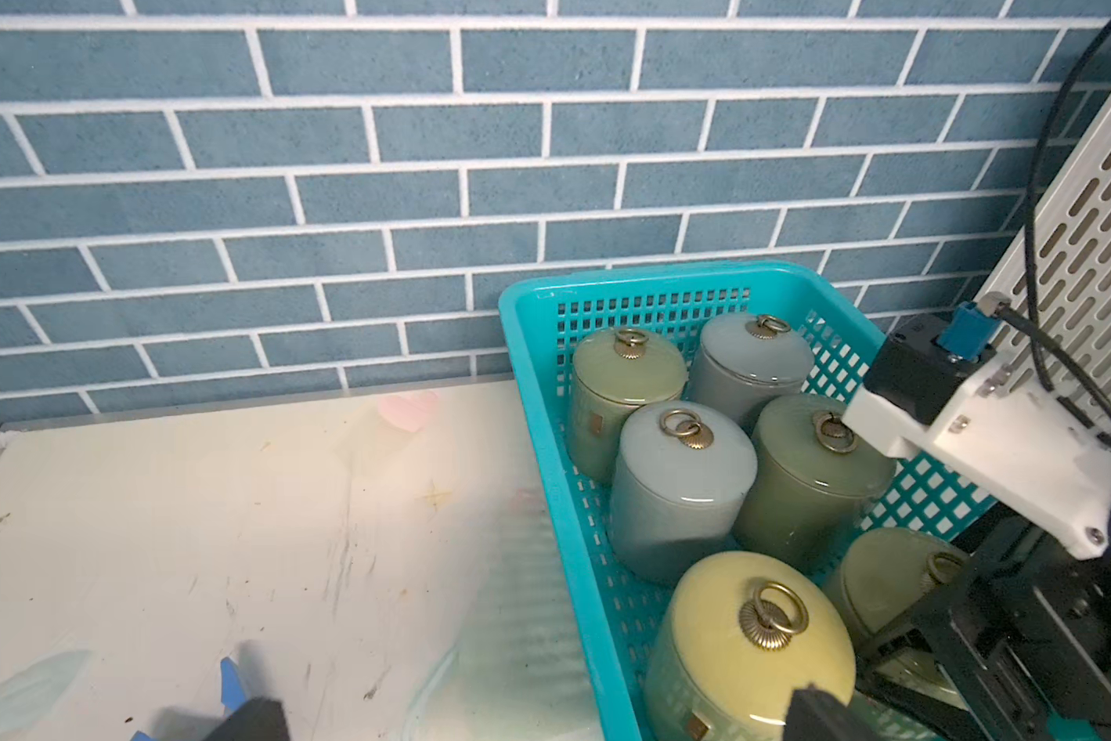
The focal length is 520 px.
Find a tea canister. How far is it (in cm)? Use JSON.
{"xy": [752, 638], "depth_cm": 22.6}
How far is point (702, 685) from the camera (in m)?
0.22
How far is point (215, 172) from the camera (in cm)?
36.9
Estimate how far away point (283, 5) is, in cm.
31.5
